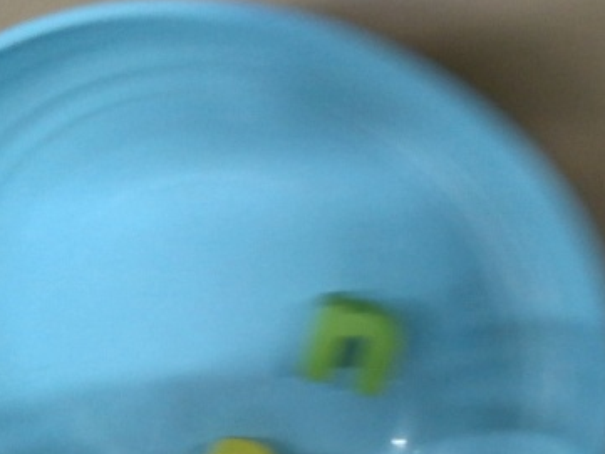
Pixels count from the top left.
closer one? the blue plate at pixel <141, 215> / the point at <547, 260> The point at <547, 260>.
Find the real distance, not the image one, between the blue plate at pixel <141, 215> and the point at <170, 372>. Answer in cm. 4.6 centimeters.
camera to the point at <170, 372> distance pls
Answer in cm. 18.0 centimeters.
For this image, is the point at <138, 131> less than 20 centimeters away from the camera? Yes.
